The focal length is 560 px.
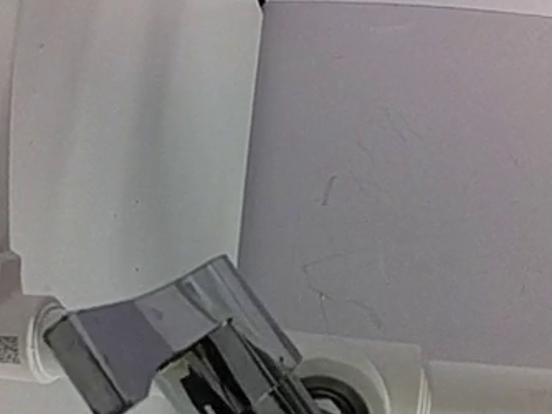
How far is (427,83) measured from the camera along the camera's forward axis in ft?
2.547

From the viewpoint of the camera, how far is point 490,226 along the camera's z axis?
714 millimetres

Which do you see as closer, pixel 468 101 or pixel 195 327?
pixel 195 327

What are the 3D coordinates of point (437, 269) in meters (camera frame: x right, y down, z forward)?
(0.210, 0.080, 0.711)

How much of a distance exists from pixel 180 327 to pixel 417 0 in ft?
2.647

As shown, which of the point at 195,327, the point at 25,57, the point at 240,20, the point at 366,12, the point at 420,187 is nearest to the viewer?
the point at 195,327

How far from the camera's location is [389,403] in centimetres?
16.0

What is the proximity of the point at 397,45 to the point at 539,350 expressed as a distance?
0.474m

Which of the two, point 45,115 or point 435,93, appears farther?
point 435,93

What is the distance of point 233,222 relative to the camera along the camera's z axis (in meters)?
0.682

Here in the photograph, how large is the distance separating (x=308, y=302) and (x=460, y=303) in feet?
0.653

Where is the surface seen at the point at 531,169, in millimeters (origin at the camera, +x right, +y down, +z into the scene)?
(352, -55, 725)

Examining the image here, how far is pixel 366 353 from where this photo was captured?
0.167 metres

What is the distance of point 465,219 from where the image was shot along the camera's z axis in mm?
722

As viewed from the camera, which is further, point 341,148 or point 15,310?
point 341,148

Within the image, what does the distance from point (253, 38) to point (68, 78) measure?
1.610 feet

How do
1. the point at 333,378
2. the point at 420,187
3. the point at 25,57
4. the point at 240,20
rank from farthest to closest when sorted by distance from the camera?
1. the point at 420,187
2. the point at 240,20
3. the point at 25,57
4. the point at 333,378

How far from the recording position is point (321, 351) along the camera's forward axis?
153 millimetres

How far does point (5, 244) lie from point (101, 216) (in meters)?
0.140

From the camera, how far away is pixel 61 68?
285 mm

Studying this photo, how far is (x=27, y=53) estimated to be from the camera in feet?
0.827

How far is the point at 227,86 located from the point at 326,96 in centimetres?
20.5

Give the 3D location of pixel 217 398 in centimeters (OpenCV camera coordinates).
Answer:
(-1.1, 3.6, 10.3)
